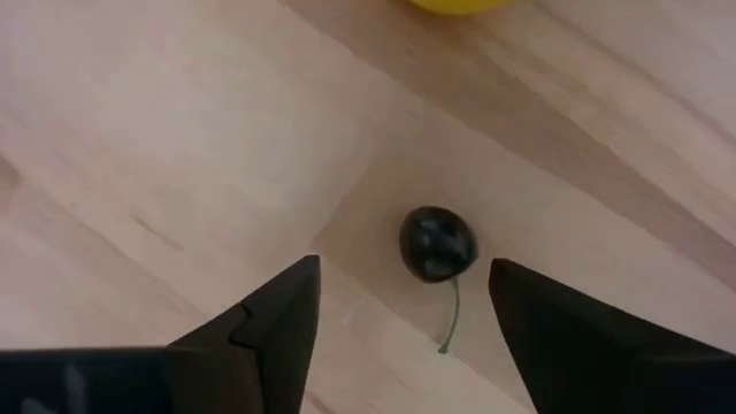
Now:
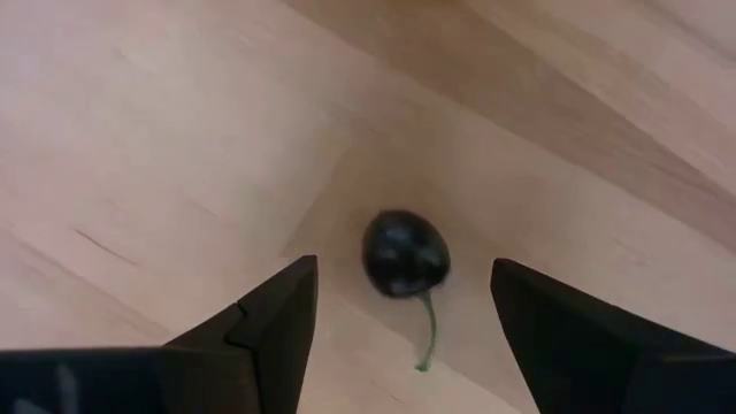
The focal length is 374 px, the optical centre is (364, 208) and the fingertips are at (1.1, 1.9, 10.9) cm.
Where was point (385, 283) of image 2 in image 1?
[421, 268]
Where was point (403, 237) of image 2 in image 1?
[434, 229]
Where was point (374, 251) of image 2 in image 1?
[411, 239]
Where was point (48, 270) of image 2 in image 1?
[101, 250]
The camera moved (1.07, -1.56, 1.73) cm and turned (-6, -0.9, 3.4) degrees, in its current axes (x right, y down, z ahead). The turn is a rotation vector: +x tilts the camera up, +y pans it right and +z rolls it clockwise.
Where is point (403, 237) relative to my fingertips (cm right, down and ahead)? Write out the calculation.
Same point in image 1: (434, 229)
Lens distortion: small
Without the rotation = (434, 229) rotated by (6, 0.9, -3.4) degrees = (440, 185)
Parallax in y = 185 - 237 = -52 px
Pixels from centre = 185 - 208 = -23 px
Depth = (focal length * move down - pixels from centre * move ahead) / parallax = (374 * (-1.56) - (-23) * 1.73) / (-52) = (-583.44 - (-39.79)) / (-52) = -543.65 / (-52) = 10.5 cm
Right of the camera = (x - centre x) * depth / focal length = (403 - 364) * 10.5 / 374 = 1.1 cm
Down from the camera = (y - centre y) * depth / focal length = (237 - 208) * 10.5 / 374 = 0.8 cm
Offset = (right, down, depth) - fingertips = (1.1, 0.8, 10.5) - (1.1, 1.9, 10.9) = (0.0, -1.1, -0.4) cm
Between the fingers? maybe
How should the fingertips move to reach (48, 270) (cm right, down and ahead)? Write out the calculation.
Same point in image 1: (101, 250)
Lens distortion: small
Without the rotation = (101, 250) rotated by (6, 0.9, -3.4) degrees = (114, 225)
Parallax in x = 114 - 48 = 66 px
Pixels from centre = 114 - 364 = -250 px
Depth = (focal length * move right - pixels from centre * move ahead) / parallax = (374 * 1.07 - (-250) * 1.73) / 66 = (400.18 - (-432.5)) / 66 = 832.68 / 66 = 12.6 cm
Right of the camera ≈ -10.8 cm
Down from the camera ≈ 2.1 cm
Offset = (right, down, depth) - fingertips = (-10.8, 2.1, 12.6) - (1.1, 1.9, 10.9) = (-11.9, 0.2, 1.7) cm
Between the fingers? no
